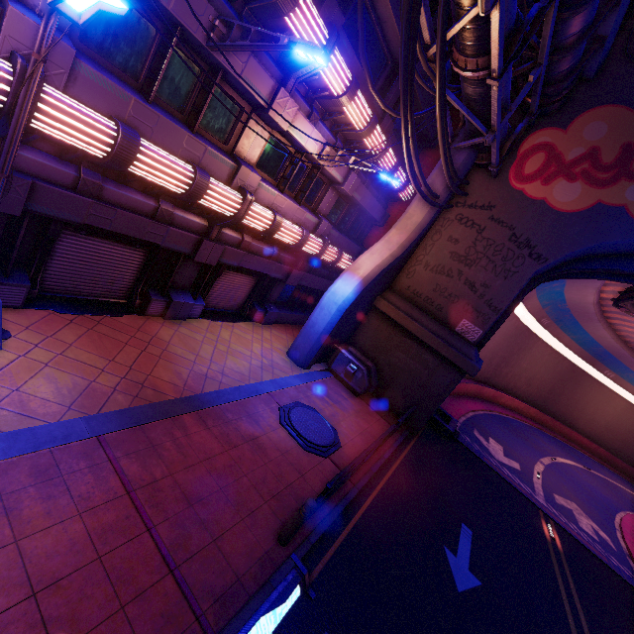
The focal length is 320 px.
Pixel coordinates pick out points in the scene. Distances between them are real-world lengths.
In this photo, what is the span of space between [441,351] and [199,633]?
1180cm

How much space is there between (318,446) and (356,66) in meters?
11.7

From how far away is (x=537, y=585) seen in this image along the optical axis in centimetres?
962

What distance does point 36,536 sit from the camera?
4.11 meters

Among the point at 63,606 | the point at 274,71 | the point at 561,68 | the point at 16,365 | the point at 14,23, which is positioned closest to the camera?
the point at 63,606

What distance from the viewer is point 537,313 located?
2556 centimetres

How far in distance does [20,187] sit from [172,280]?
4.69 meters

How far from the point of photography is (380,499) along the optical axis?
8977 millimetres

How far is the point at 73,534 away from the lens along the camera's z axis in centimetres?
434

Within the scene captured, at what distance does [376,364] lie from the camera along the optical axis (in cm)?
1504

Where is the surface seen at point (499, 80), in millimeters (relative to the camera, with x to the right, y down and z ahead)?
(4721, -6102, 8188)

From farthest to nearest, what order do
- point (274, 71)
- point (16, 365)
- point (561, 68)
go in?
1. point (561, 68)
2. point (274, 71)
3. point (16, 365)

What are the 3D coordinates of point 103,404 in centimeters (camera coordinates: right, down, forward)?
(-428, 176, 636)

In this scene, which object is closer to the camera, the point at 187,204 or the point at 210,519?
the point at 210,519

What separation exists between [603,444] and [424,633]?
4786 centimetres

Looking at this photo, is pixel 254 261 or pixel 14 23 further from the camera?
pixel 254 261

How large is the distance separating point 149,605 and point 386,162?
1496 cm

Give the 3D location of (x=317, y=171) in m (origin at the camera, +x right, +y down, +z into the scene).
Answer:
(0.02, -5.45, 11.91)

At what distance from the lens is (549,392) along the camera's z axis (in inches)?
1400

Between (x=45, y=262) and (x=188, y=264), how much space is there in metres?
3.75

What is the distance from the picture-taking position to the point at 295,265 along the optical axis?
1440 centimetres

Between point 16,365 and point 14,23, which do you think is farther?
point 16,365

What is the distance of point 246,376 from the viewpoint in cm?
1017
